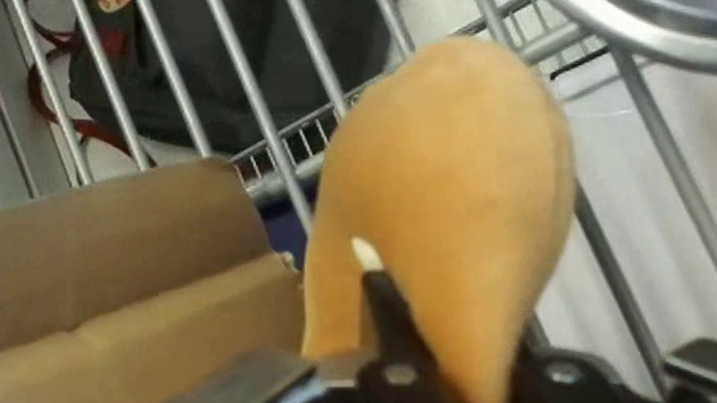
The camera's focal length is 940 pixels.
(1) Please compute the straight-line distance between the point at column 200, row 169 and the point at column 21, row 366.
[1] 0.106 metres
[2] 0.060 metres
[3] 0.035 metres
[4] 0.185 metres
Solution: 2
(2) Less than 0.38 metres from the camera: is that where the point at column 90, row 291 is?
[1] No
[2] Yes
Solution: 2
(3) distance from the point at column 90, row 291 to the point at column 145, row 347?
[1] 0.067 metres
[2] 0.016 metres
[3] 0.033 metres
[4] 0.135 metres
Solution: 2
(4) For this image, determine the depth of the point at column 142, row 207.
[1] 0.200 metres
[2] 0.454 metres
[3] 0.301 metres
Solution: 1
